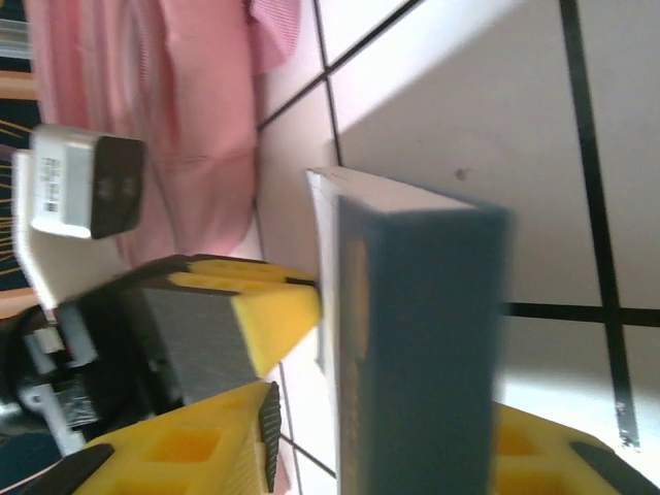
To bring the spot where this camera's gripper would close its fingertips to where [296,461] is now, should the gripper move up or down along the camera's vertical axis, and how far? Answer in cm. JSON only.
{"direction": "down", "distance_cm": 10.3}

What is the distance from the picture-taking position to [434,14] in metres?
0.125

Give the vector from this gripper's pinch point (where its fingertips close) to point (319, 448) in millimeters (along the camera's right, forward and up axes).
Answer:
(-8, 142, -79)

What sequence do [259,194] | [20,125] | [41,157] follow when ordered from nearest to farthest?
[41,157] < [259,194] < [20,125]

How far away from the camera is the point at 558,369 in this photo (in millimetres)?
108

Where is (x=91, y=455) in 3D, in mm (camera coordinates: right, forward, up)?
(-36, 61, -31)

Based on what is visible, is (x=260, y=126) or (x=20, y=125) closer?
(x=260, y=126)

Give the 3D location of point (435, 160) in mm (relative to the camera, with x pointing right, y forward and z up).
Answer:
(35, 133, 30)

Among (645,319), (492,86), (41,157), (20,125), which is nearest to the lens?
(645,319)

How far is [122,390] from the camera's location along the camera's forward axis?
0.516ft

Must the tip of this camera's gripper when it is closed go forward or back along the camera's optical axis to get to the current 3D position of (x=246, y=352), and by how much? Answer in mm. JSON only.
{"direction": "forward", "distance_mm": 62}

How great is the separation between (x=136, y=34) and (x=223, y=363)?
0.161m

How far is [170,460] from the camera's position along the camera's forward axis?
0.062 m

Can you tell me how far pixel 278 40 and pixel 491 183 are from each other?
13.7cm

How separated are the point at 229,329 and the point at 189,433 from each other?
8.6cm

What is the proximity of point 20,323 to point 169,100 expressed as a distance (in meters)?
0.125

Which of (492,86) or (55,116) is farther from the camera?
(55,116)

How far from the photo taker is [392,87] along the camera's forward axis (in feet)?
0.477

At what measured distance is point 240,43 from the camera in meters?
0.200

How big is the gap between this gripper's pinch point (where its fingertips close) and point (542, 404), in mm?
62

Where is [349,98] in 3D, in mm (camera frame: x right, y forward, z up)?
(8, 167, 63)

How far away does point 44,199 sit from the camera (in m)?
0.156

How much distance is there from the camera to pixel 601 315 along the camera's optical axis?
0.097m

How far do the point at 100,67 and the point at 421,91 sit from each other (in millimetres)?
174

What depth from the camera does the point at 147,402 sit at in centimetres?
16.5

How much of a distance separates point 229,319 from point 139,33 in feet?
0.480

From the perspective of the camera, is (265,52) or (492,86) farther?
(265,52)
